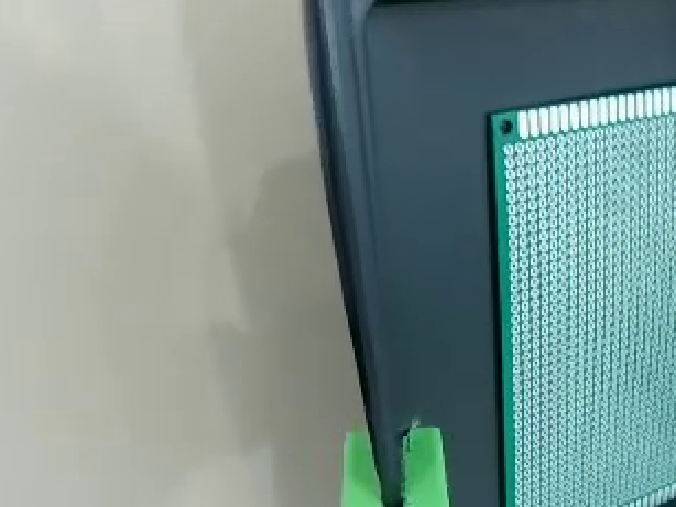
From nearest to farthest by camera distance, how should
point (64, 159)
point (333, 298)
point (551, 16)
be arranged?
point (551, 16)
point (64, 159)
point (333, 298)

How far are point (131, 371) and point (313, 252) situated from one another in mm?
51

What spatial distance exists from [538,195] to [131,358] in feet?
0.324

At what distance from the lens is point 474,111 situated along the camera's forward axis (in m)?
0.145

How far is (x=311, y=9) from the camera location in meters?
0.107

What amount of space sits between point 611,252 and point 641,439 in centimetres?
5.4

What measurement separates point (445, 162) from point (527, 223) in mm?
23

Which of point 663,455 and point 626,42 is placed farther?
point 663,455

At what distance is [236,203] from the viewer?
176mm

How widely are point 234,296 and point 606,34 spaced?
100mm

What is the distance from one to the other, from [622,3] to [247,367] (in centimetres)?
11.7

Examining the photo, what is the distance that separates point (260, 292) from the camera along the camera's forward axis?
0.183 m

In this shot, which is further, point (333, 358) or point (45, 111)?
point (333, 358)

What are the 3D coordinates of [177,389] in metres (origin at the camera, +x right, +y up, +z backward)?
(-0.038, -0.032, -0.185)

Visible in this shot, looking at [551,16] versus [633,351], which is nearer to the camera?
[551,16]

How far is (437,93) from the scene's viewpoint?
0.142 metres

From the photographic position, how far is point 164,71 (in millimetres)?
166

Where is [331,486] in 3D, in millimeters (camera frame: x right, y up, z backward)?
(-2, -60, -200)

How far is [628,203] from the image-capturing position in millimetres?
161

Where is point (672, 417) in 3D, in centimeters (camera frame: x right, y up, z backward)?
(8.4, -4.2, -18.6)

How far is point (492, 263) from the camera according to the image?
6.12 inches

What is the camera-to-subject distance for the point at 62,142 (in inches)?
6.51

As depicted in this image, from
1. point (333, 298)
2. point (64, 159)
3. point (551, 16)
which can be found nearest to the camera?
point (551, 16)
